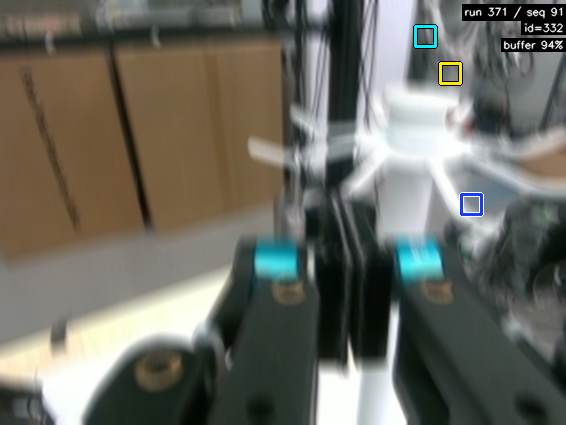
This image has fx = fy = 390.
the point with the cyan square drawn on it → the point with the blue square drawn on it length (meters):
1.13
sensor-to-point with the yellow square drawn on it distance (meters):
2.69
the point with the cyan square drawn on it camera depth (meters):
2.46
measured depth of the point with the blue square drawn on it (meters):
2.28
